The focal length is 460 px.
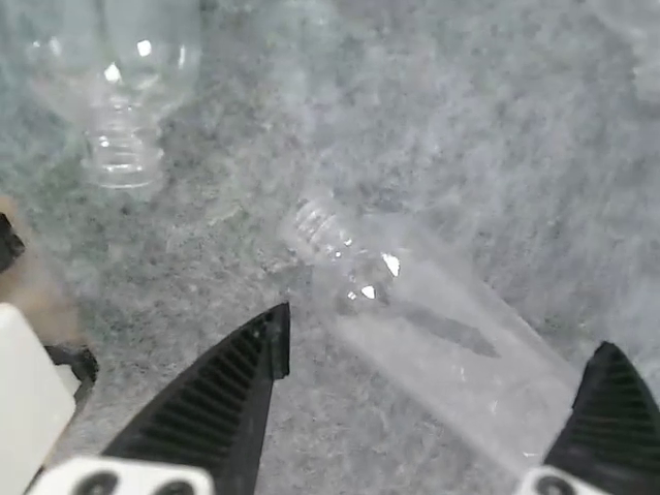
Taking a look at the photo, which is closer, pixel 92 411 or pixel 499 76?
pixel 499 76

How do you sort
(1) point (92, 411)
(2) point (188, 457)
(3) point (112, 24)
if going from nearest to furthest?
(2) point (188, 457), (3) point (112, 24), (1) point (92, 411)

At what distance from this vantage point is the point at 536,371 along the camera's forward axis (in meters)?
0.182

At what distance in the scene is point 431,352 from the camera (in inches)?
7.02

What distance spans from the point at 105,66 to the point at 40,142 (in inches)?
1.25

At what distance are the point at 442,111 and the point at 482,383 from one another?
10.8cm

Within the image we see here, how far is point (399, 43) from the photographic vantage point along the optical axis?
0.135 m

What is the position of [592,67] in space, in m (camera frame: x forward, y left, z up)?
(0.140, -0.080, 0.055)

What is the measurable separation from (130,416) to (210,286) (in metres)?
0.067

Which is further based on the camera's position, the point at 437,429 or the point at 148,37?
the point at 437,429

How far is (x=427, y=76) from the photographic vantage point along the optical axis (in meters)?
0.139

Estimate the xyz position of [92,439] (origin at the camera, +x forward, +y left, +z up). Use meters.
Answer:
(0.188, 0.095, -0.077)

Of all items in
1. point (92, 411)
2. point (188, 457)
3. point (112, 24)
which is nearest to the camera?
point (188, 457)

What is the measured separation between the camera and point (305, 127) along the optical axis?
0.144 metres

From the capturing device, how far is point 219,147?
146mm

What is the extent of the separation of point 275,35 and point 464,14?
5.4cm

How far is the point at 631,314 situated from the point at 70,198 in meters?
0.199

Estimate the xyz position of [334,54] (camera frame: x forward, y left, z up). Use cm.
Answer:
(13.6, -0.1, 5.6)

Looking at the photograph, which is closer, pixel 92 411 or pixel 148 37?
pixel 148 37

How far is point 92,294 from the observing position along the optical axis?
16.3cm

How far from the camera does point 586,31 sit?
136mm

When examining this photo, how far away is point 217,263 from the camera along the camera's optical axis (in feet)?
0.525

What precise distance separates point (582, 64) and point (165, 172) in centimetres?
13.2
